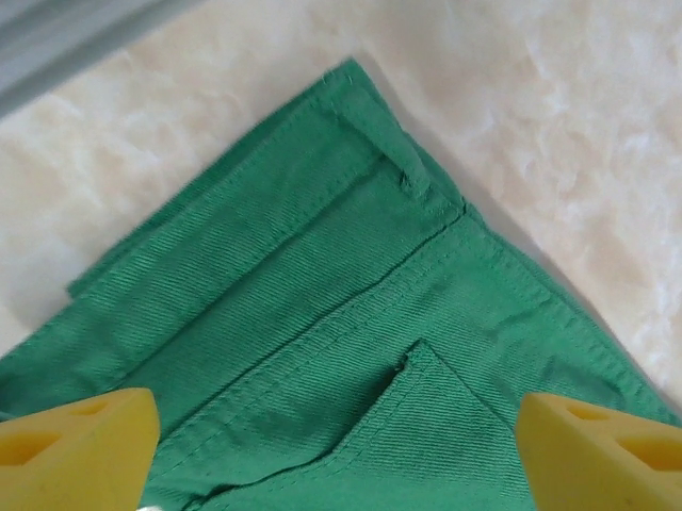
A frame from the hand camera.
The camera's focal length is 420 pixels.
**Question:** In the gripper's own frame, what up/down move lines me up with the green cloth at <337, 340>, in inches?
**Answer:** 1.5 in down.

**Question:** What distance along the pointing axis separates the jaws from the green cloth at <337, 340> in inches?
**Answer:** 3.0 in.

